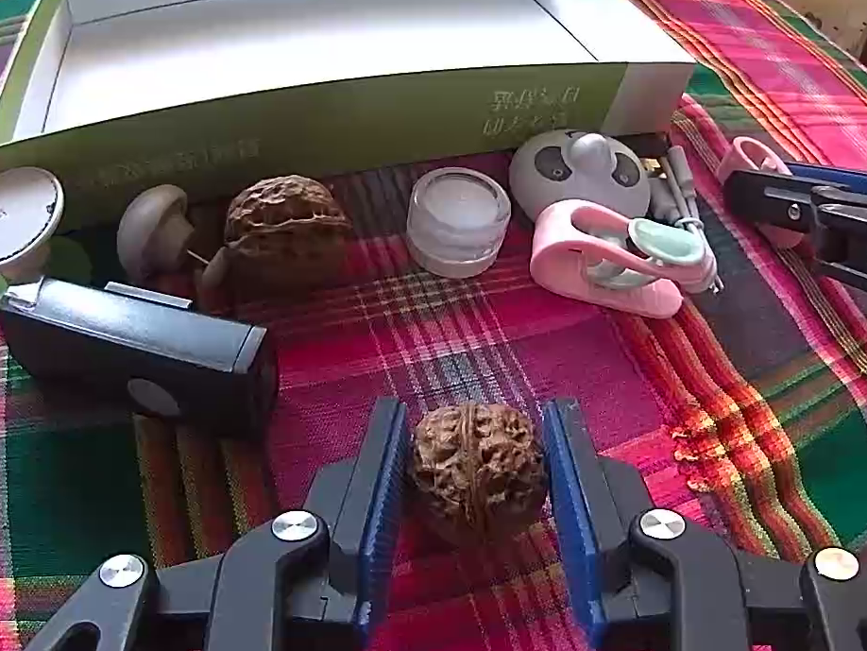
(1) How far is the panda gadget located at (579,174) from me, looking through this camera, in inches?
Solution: 6.7 in
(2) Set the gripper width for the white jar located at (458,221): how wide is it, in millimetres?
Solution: 26 mm
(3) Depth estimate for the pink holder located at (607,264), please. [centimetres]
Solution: 15.0 cm
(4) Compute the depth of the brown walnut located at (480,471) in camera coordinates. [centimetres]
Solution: 10.3 cm
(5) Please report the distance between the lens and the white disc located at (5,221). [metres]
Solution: 0.106 m
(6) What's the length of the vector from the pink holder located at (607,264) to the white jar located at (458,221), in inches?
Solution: 1.6 in
